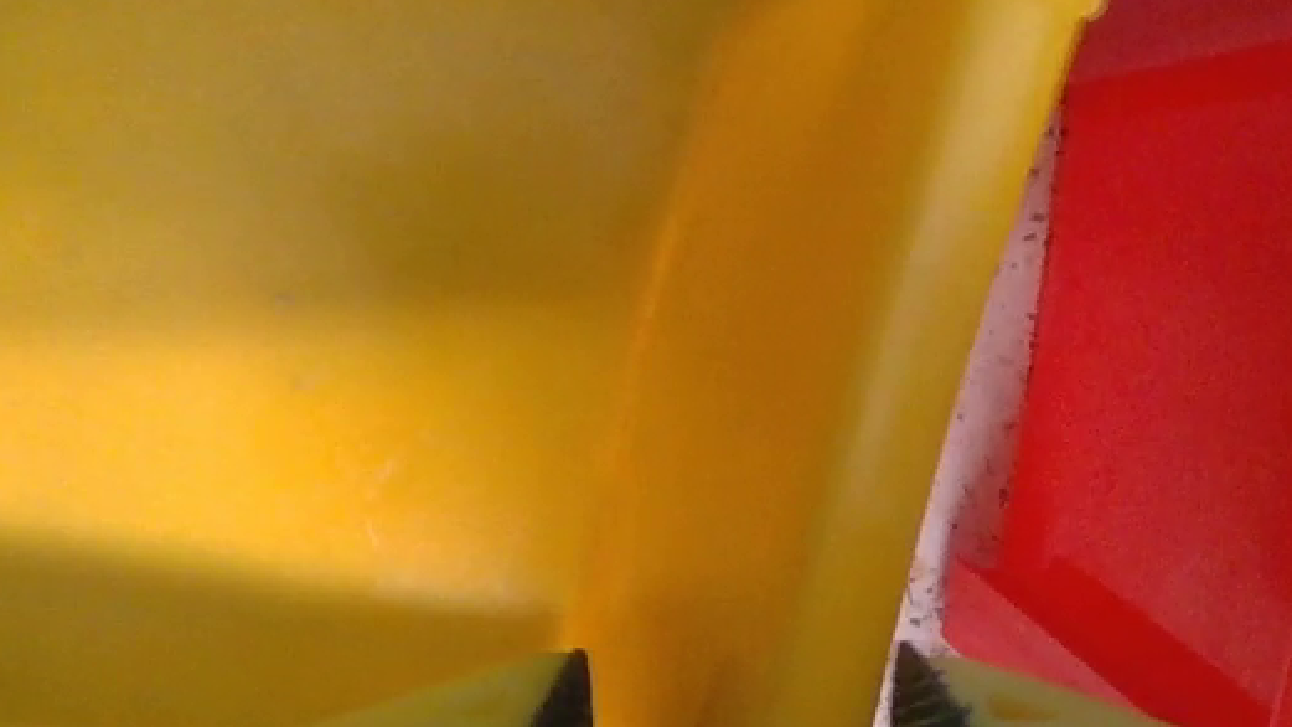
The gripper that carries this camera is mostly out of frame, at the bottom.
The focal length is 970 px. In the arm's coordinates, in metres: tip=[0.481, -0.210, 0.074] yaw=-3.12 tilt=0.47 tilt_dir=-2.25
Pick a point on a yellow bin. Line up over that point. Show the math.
Yellow bin: at (479, 162)
Going straight down, the gripper lands at: (744, 703)
Error right in the image ≈ -0.021 m
Error up in the image ≈ 0.054 m
Image right, in the arm's axes = (cos(yaw), sin(yaw)) = (cos(-3.12), sin(-3.12)) = (-1.000, -0.022)
Image up, in the arm's axes = (-sin(yaw), cos(yaw)) = (0.022, -1.000)
Move = error right × image right + error up × image up = -0.021 × (-1.000, -0.022) + 0.054 × (0.022, -1.000) = (0.022, -0.054) m
Target = tip + move = (0.481, -0.210) + (0.022, -0.054) = (0.503, -0.264) m
Length of the move = √(0.022² + (-0.054)²) = 0.058 m
Lined up before the move (within 0.02 m)? 0.058 ≥ 0.02, so no
